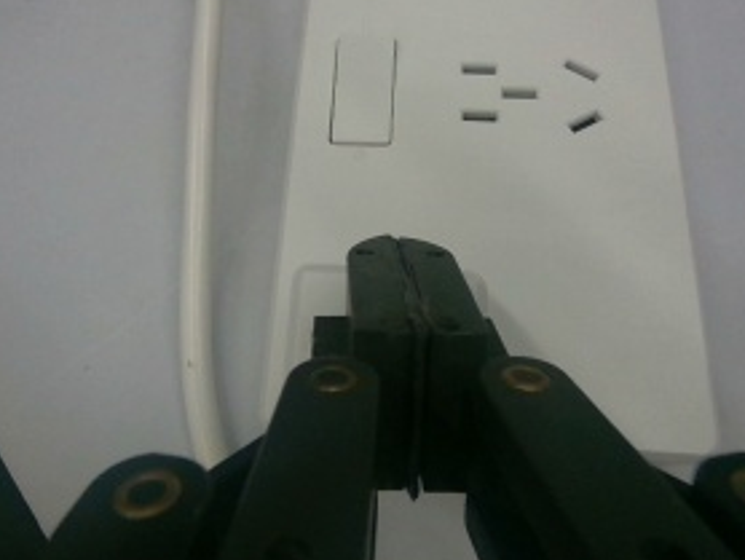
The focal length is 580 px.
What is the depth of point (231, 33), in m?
0.172
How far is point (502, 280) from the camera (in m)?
0.116
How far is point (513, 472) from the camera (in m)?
0.059
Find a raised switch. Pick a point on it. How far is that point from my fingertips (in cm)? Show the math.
Where the fingertips would meet: at (390, 285), depth ≈ 11.2 cm
Raised switch: at (363, 92), depth ≈ 13.3 cm
Ahead = object depth - fingertip depth = 13.3 - 11.2 = 2.1 cm
Right of the fingertips ≈ -0.5 cm
Down from the fingertips ≈ -4.3 cm
Straight-line distance = √(ahead² + right² + down²) = √(2.1² + (-0.5)² + (-4.3)²) = 4.8 cm
